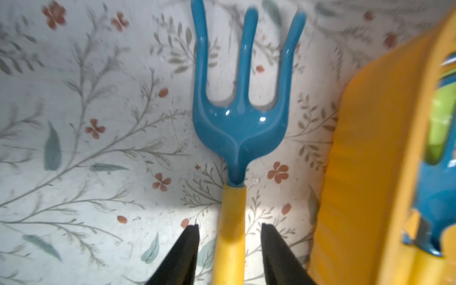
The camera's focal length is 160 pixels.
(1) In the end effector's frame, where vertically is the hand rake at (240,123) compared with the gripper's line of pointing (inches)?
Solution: Go 1.8 in up.
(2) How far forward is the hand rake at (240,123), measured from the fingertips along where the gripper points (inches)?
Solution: Roughly 1.9 in ahead of the tips.
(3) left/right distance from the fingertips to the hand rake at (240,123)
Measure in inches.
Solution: About 0.4 in to the right, I think.
